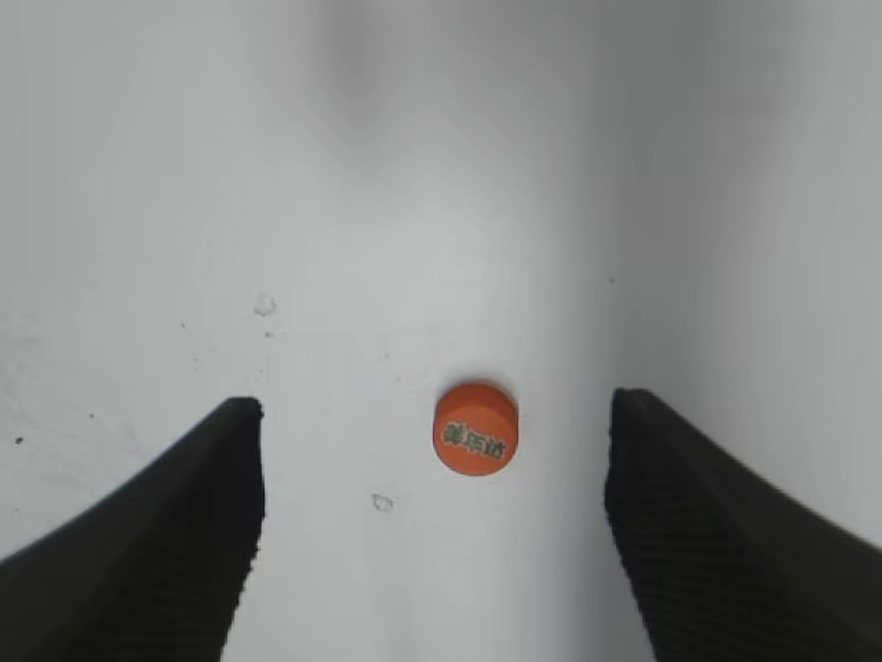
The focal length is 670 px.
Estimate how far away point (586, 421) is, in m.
0.232
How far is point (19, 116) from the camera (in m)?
0.201
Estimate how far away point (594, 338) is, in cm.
21.8
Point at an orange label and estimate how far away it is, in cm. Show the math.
Position in the image: (476, 417)
Endpoints: (476, 384), (476, 475)
Size in the image = 475 - 384 = 91 px
True size ≈ 3.1 cm
Distance = focal length × true size / size in the image = 670 × 3.1 / 91 = 22.8 cm
